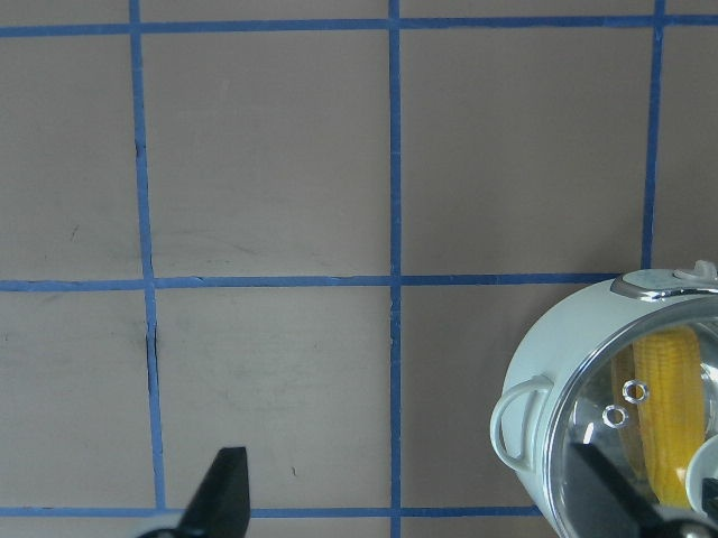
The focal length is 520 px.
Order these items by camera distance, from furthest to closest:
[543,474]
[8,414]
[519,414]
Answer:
[8,414], [519,414], [543,474]

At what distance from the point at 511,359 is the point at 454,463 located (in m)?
0.121

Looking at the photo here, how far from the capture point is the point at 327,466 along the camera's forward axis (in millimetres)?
525

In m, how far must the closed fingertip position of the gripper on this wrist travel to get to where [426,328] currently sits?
0.352

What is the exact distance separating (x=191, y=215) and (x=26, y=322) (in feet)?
0.651

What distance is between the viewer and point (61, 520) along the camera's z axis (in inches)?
21.09

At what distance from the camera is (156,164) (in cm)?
49.4

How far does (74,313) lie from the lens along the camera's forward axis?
1.676 feet

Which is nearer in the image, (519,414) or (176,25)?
(519,414)

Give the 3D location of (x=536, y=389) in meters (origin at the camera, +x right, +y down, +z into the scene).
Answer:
(0.132, 0.093, 0.395)

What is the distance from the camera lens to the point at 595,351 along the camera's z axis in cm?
37.6

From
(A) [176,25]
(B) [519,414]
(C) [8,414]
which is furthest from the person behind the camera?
(C) [8,414]

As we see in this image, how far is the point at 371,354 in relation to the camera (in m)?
0.512

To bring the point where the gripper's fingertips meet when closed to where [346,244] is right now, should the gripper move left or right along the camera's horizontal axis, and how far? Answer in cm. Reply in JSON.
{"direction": "left", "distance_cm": 2.9}

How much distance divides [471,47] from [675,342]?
309 millimetres

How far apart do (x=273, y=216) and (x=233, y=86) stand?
4.96 inches

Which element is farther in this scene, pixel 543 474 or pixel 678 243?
pixel 678 243

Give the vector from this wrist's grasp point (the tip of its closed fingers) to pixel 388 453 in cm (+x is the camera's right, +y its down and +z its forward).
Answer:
(1.3, 12.9, 36.3)

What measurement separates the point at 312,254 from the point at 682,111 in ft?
1.226

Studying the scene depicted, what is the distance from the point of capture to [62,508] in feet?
1.752

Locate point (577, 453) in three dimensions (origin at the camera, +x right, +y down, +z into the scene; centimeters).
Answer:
(5.7, 4.9, 13.8)

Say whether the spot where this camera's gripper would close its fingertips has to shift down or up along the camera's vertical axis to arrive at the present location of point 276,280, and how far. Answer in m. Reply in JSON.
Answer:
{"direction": "up", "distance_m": 0.046}

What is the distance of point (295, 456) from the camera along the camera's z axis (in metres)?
0.525

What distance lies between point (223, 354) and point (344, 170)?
0.216 m

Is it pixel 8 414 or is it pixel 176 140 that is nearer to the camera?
pixel 176 140

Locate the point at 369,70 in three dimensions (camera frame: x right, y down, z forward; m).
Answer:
(0.005, -0.184, 0.482)

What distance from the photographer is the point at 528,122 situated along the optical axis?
1.595 feet
